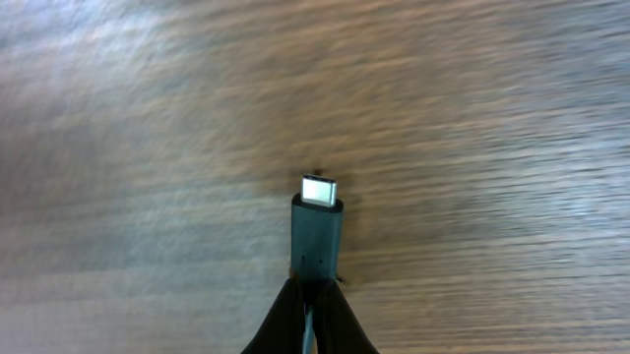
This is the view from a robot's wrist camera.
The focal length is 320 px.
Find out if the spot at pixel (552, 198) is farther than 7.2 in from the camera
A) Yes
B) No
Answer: B
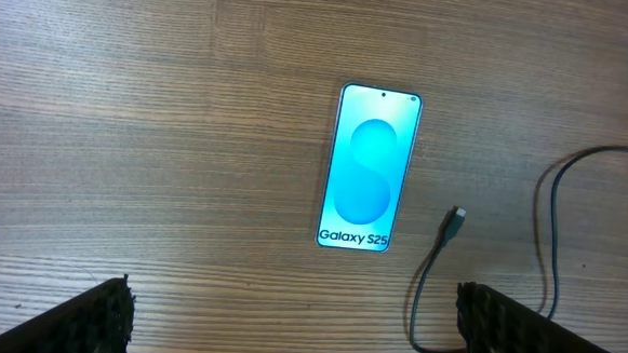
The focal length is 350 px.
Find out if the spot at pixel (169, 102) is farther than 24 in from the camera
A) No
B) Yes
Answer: A
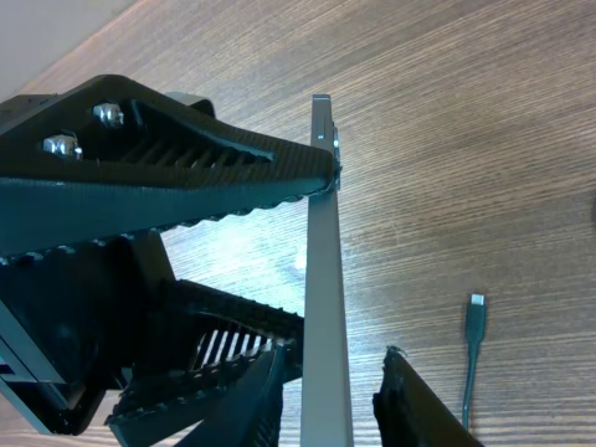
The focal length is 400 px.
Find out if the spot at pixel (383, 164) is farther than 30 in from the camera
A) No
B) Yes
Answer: A
